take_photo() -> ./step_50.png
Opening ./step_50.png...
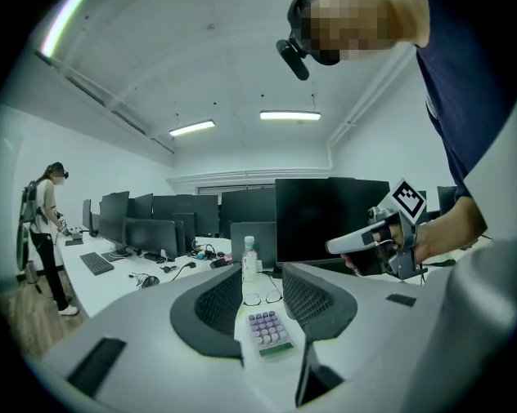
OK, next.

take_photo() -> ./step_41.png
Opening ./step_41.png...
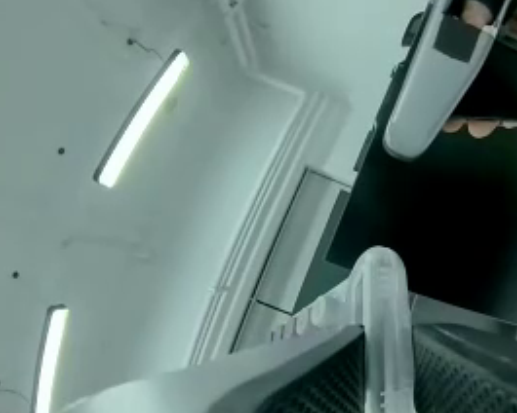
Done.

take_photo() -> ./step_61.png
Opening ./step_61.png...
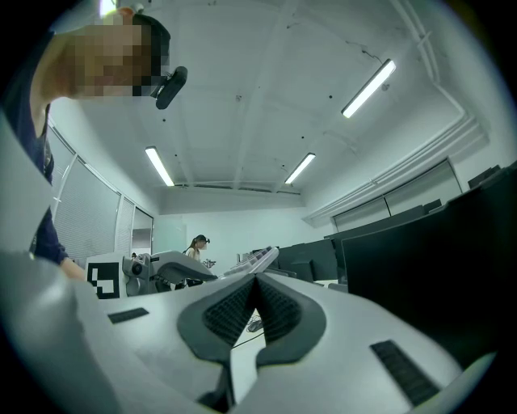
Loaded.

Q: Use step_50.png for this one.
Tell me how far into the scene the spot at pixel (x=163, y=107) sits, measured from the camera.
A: 1.98 meters.
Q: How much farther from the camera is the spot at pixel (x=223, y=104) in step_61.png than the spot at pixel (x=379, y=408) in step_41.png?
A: 1.62 meters.
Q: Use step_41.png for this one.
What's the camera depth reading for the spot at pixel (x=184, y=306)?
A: 3.41 meters.
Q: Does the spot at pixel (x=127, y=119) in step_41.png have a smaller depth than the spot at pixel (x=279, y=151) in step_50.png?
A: Yes.
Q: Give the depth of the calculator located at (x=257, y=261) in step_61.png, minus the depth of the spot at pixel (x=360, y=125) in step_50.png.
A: -1.74 meters.
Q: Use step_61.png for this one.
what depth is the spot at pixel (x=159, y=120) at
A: 1.68 meters.
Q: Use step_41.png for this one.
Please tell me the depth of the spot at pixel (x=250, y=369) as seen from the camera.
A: 0.08 meters.
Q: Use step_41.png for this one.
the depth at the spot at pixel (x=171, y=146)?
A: 3.54 meters.
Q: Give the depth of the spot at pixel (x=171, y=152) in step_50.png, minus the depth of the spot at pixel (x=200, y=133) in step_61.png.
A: 1.57 meters.
